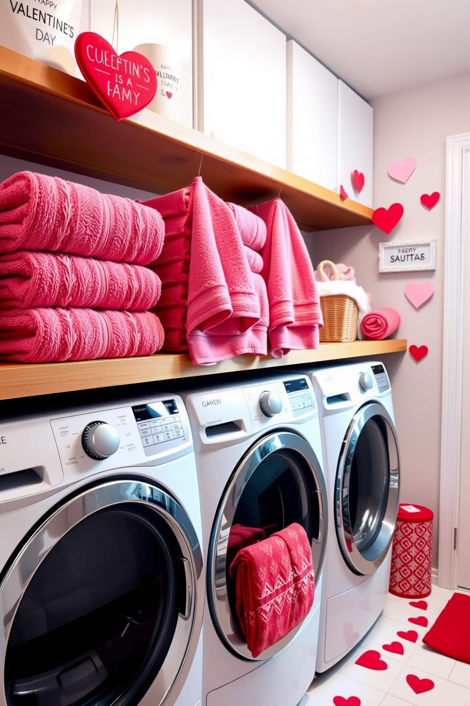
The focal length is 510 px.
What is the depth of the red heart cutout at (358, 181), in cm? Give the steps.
Edge pixels: (355, 169), (359, 193)
Real span ≈ 10.8 cm
Span in the image = √((359 − 355)² + (193 − 169)²) = 24 px
Depth = focal length × real span / span in the image = 510 × 10.8 / 24 = 229.5 cm
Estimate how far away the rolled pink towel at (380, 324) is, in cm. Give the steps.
Edge pixels: (360, 323), (400, 323)
Real span ≈ 17.4 cm
Span in the image = 400 − 360 = 40 px
Depth = focal length × real span / span in the image = 510 × 17.4 / 40 = 221.8 cm
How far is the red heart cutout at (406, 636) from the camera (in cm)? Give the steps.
Edge pixels: (397, 631), (417, 638)
Real span ≈ 8.2 cm
Span in the image = √((417 − 397)² + (638 − 631)²) = 21 px
Depth = focal length × real span / span in the image = 510 × 8.2 / 21 = 199.1 cm
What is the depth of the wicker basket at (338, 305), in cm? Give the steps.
Edge pixels: (329, 260), (332, 342)
Real span ≈ 32.7 cm
Span in the image = √((332 − 329)² + (342 − 260)²) = 82 px
Depth = focal length × real span / span in the image = 510 × 32.7 / 82 = 203.4 cm
